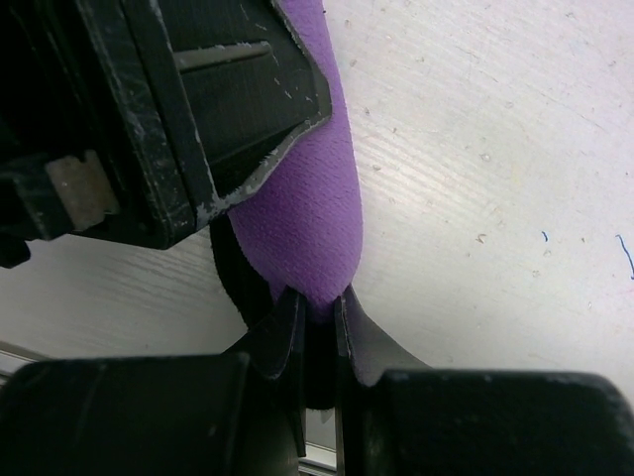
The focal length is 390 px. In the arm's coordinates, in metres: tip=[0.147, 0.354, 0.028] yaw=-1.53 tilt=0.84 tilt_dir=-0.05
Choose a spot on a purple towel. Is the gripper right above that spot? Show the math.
Purple towel: at (298, 230)
Going straight down, the gripper lands at: (317, 284)
Error right in the picture ~ -0.009 m
Error up in the picture ~ 0.023 m
Picture right, in the arm's axes = (cos(yaw), sin(yaw)) = (cos(-1.53), sin(-1.53)) = (0.041, -0.999)
Picture up, in the arm's axes = (-sin(yaw), cos(yaw)) = (0.999, 0.041)
Move = error right * picture right + error up * picture up = -0.009 * (0.041, -0.999) + 0.023 * (0.999, 0.041) = (0.023, 0.010) m
Goal = tip + move = (0.147, 0.354) + (0.023, 0.010) = (0.170, 0.364) m
Distance to move = sqrt(0.023**2 + 0.010**2) = 0.025 m
Lined up (within 0.02 m)? 0.025 >= 0.02, so no
